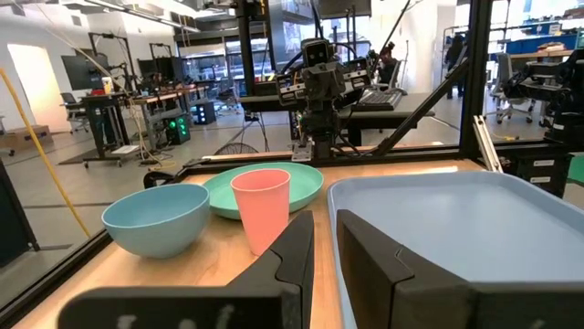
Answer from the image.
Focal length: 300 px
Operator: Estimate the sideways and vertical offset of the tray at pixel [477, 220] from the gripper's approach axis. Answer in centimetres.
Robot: Right: 27.4 cm and down: 17.8 cm.
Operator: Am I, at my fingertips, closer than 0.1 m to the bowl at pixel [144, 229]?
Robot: No.
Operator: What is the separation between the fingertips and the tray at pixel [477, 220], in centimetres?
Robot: 44.7 cm.
